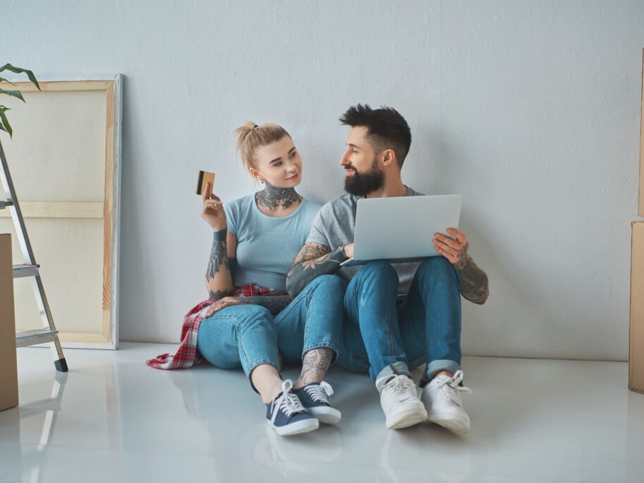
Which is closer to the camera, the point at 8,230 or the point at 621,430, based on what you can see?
the point at 621,430

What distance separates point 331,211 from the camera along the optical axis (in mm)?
2411

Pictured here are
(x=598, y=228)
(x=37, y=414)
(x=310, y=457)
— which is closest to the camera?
(x=310, y=457)

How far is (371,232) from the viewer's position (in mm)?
2042

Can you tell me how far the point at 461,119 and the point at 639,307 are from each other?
90 centimetres

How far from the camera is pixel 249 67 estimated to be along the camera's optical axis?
8.87ft

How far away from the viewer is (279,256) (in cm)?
260

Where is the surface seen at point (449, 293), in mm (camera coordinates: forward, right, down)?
(2042, 376, 152)

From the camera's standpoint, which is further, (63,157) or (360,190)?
(63,157)

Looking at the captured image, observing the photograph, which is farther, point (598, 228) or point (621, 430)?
point (598, 228)

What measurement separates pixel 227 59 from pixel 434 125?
848 millimetres

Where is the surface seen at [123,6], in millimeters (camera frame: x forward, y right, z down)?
(2786, -801, -949)

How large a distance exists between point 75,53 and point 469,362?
2.01 metres

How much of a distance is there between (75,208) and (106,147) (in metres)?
0.28

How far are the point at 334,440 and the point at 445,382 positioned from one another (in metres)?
0.35

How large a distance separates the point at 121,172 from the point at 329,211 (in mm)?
966

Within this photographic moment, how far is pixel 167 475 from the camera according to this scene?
163 cm

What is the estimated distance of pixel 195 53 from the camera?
2742mm

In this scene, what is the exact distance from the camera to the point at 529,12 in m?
2.47

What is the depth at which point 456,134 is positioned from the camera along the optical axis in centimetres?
257

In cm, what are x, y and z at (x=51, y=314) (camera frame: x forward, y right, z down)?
(263, -103, 28)

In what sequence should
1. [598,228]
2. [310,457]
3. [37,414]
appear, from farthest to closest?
[598,228]
[37,414]
[310,457]

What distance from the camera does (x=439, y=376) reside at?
1.94 m
